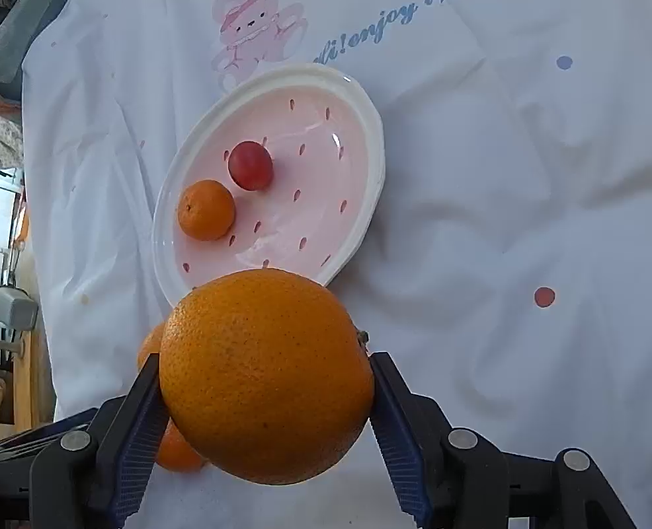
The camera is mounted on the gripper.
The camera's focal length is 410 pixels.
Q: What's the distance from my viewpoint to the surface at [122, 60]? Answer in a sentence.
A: From the viewpoint of this photo, the surface at [122, 60] is 17.5 in away.
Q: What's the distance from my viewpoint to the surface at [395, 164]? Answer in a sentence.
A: From the viewpoint of this photo, the surface at [395, 164] is 9.1 in away.
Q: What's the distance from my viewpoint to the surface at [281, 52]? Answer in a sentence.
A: From the viewpoint of this photo, the surface at [281, 52] is 12.3 in away.
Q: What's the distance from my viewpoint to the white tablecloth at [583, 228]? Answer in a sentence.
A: From the viewpoint of this photo, the white tablecloth at [583, 228] is 6.6 in away.
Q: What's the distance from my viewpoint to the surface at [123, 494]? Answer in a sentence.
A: From the viewpoint of this photo, the surface at [123, 494] is 2.6 in away.
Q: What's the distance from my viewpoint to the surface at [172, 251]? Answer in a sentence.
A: From the viewpoint of this photo, the surface at [172, 251] is 11.8 in away.
